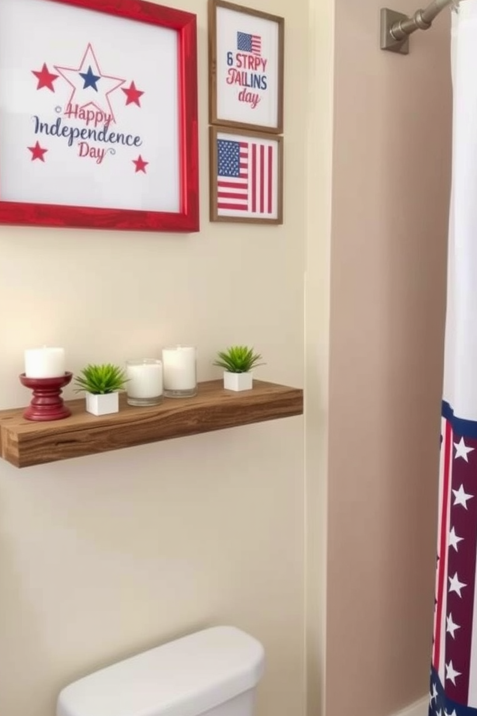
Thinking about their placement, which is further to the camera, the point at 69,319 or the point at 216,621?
the point at 216,621

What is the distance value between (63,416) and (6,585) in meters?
0.32

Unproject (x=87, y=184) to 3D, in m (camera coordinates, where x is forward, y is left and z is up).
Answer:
(1.17, 0.26, 0.30)

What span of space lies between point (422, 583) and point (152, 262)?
104cm

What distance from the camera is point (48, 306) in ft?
3.80

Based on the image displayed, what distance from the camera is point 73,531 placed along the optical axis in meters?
1.21

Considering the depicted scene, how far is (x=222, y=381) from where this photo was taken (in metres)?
1.37

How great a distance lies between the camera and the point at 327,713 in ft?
4.99

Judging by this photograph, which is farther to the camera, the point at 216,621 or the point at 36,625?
the point at 216,621

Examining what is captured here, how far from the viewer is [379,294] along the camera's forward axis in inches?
59.7

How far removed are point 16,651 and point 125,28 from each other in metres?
1.08

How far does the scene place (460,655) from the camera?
1.33 meters

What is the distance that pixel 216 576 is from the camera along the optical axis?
141 centimetres

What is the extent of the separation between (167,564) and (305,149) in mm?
897

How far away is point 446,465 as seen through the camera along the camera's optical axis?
4.46 feet

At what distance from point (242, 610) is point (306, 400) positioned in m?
0.47

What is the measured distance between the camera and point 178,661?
1.25m

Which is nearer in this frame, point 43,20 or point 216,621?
point 43,20

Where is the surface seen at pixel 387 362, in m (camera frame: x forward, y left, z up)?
(1.55, -0.33, -0.01)

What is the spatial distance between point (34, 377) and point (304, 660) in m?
0.95

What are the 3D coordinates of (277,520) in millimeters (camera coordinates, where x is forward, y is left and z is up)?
(1494, -85, -353)
